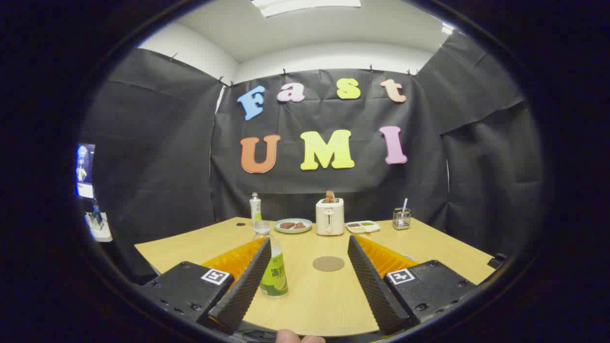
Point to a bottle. (273, 268)
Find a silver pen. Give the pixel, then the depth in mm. Not found.
